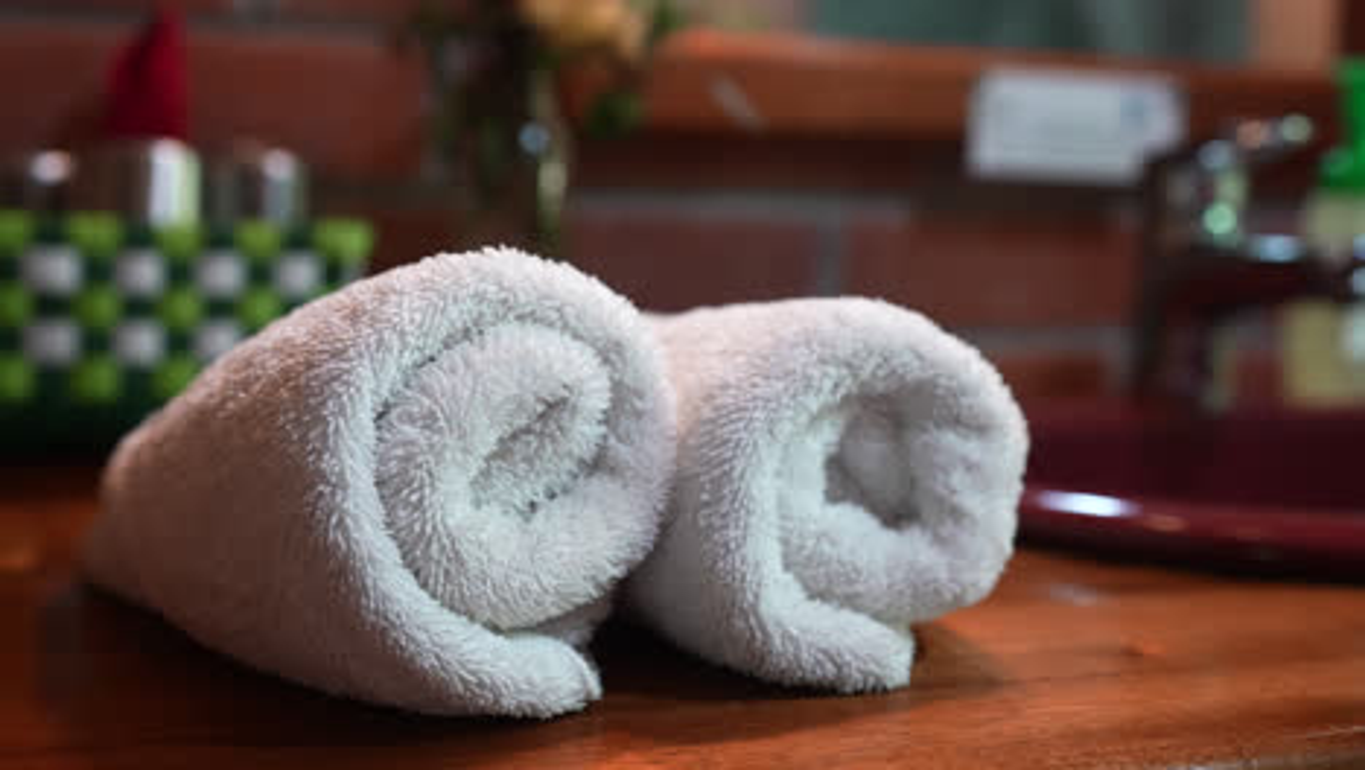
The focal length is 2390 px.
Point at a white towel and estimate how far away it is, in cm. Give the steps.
Pixel: (406, 485)
Endpoints: (91, 573), (669, 415)
Span in pixels = √((669 − 91)² + (573 − 415)²) = 599 px
Physical span ≈ 16.7 cm
Distance from the camera = focal length × physical span / span in pixels = 2390 × 16.7 / 599 = 66.6 cm
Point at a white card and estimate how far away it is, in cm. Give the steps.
Pixel: (1071, 123)
Endpoints: (969, 129), (1185, 121)
Span in pixels = √((1185 − 969)² + (129 − 121)²) = 216 px
Physical span ≈ 11.2 cm
Distance from the camera = focal length × physical span / span in pixels = 2390 × 11.2 / 216 = 123.9 cm
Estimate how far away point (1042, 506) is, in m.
0.855
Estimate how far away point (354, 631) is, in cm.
65.4
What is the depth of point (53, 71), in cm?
105.9
